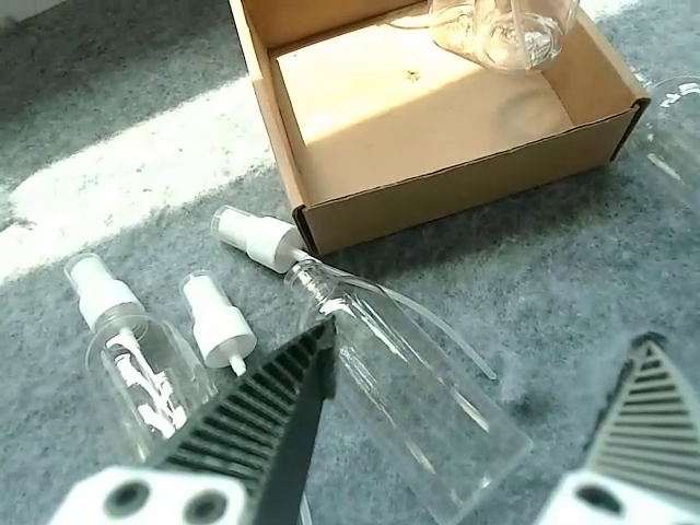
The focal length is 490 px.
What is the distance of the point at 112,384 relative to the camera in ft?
0.727

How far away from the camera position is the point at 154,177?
273 mm

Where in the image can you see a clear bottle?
[502, 28]

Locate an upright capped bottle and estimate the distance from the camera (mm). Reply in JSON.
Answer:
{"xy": [126, 346], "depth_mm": 212}

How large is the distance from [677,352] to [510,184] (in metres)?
0.095

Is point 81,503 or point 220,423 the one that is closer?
point 81,503

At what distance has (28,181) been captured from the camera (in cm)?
28.5

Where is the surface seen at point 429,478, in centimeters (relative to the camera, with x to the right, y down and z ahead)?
(3.0, 8.2, 18.8)

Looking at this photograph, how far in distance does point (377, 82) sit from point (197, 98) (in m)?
0.108

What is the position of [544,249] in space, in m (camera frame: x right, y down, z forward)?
(0.087, -0.005, 0.223)

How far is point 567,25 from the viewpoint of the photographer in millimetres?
231

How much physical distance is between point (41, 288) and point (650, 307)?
0.284 meters

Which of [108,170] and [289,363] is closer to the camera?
[289,363]

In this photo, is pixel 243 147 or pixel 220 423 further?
pixel 243 147

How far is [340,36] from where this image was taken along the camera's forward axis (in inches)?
11.73

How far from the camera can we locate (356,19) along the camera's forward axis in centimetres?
29.9

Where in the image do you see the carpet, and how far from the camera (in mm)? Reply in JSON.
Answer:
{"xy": [501, 315], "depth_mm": 212}

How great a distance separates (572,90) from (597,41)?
0.094ft

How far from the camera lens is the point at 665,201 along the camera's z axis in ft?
0.738

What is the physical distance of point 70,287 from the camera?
0.814 feet
